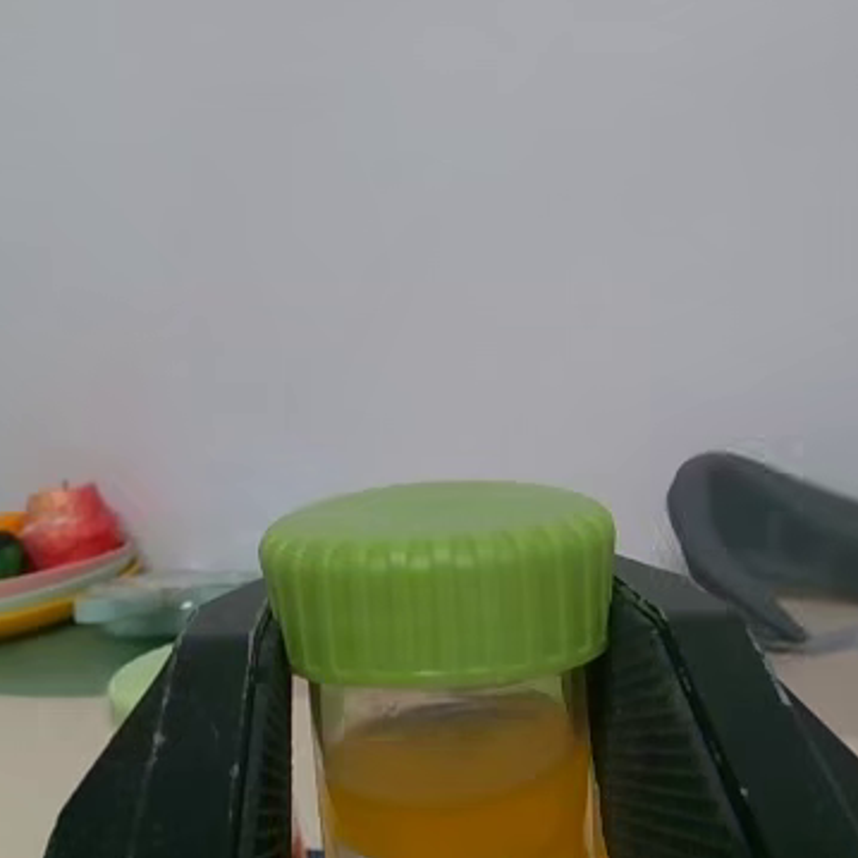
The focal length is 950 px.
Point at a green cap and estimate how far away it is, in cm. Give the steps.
Location: (431, 584)
Edges: (268, 585), (610, 585)
Span in the image = 610 − 268 = 342 px
True span ≈ 2.9 cm
Distance from the camera = focal length × true span ÷ span in the image = 950 × 2.9 ÷ 342 = 8.1 cm
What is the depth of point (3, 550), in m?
0.701
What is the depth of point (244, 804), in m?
0.062
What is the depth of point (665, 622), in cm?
7.5
